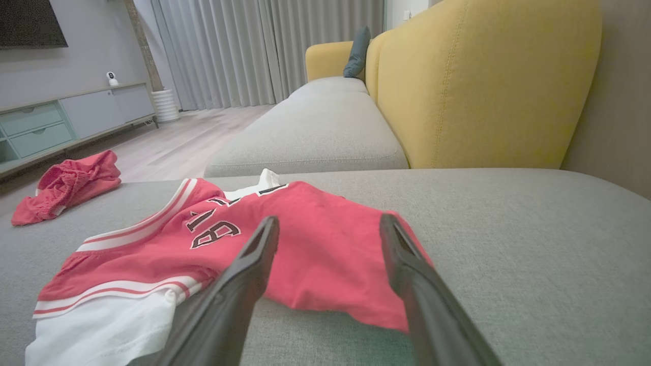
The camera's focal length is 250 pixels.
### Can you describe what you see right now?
I see my two gripper fingers over a red and white jersey on a grey sofa seat, with another bundle of red cloth to the left and a living room with a cabinet and curtains behind.

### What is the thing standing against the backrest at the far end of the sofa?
It is a dark blue-grey cushion.

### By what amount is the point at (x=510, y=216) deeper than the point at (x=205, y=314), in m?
The point at (x=510, y=216) is 0.23 m farther back.

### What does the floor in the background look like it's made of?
Pale wood or wood-look planks

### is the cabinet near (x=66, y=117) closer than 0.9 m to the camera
Nope

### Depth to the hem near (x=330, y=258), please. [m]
I'd estimate 0.17 m.

